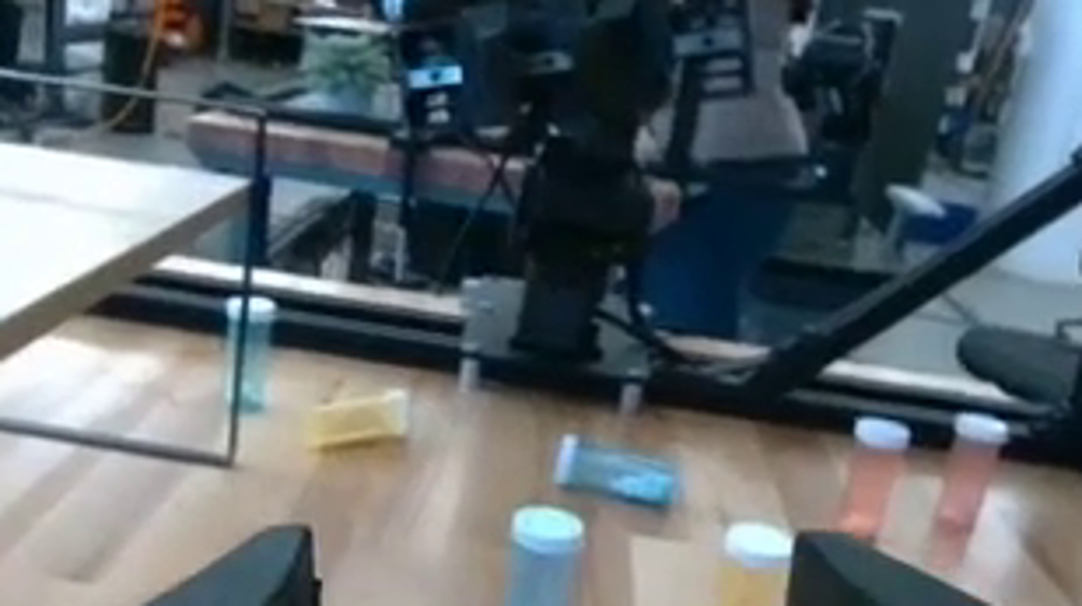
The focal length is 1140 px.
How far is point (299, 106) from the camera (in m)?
1.912
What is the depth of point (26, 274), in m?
0.337
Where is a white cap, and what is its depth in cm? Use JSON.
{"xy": [544, 530], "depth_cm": 42.2}
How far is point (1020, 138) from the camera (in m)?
3.991
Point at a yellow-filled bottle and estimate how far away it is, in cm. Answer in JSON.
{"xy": [754, 558], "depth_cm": 42.9}
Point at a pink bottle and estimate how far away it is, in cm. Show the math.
Location: (978, 432)
Edges: (949, 527), (986, 414)
Size in pixels = √((986 - 949)² + (527 - 414)²) = 119 px
Actual size ≈ 6.7 cm
Distance from the camera = focal length × actual size / size in pixels = 1140 × 6.7 / 119 = 64.2 cm
